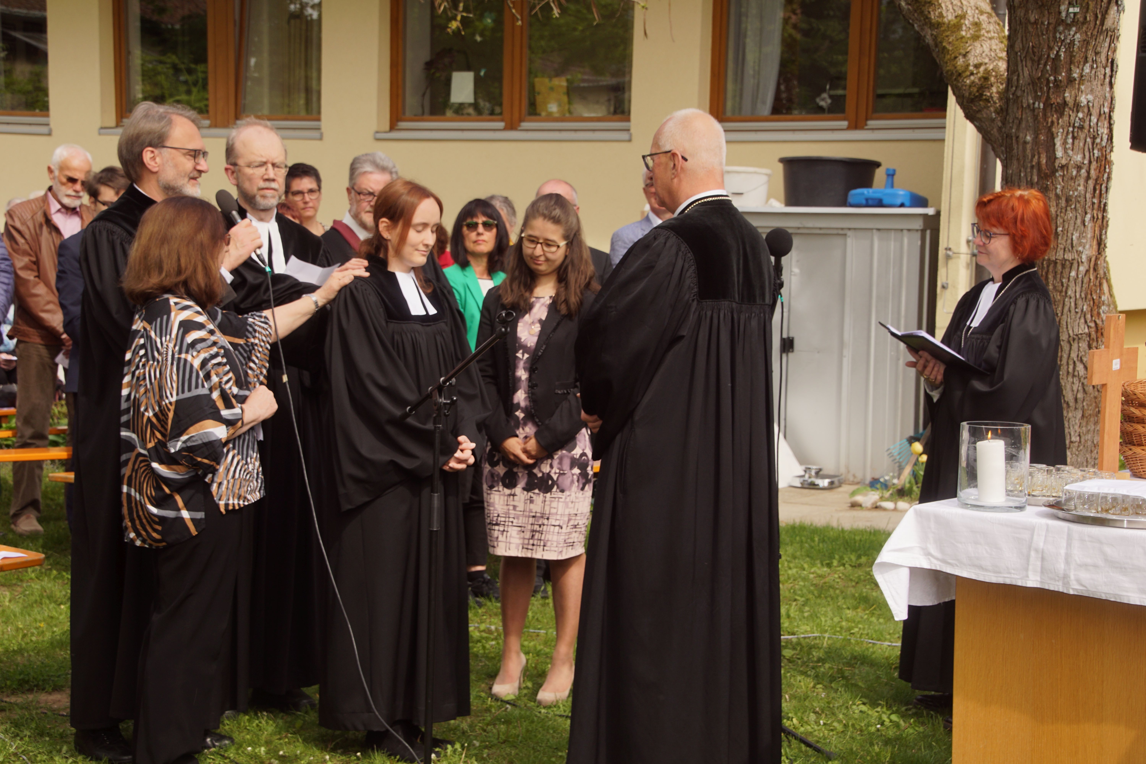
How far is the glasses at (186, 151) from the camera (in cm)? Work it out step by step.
Endpoints: (157, 147), (209, 154)
True size ≈ 14.9 cm
Size in the image = √((209 − 157)² + (154 − 147)²) = 52 px
Focal length ≈ 2390 px
Depth = focal length × true size ÷ size in the image = 2390 × 14.9 ÷ 52 = 684.8 cm
